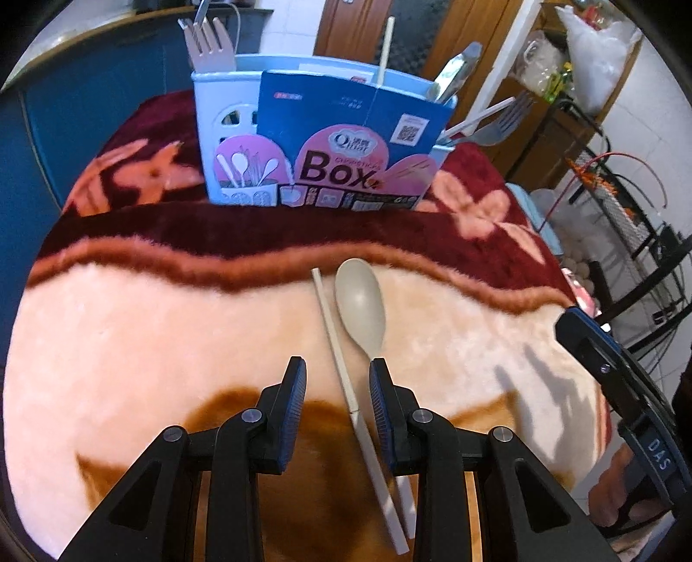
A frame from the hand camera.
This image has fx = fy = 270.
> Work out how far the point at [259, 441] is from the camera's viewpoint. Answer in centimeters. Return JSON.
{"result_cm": 7.1}
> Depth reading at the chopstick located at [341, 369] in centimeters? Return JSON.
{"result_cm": 13.6}
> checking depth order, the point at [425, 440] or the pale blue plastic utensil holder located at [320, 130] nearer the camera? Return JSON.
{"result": "point at [425, 440]"}
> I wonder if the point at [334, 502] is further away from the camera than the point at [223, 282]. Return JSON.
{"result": false}
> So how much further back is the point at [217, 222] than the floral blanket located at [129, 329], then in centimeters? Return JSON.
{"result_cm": 4.9}
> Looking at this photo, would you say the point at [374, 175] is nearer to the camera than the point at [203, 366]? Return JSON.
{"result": false}
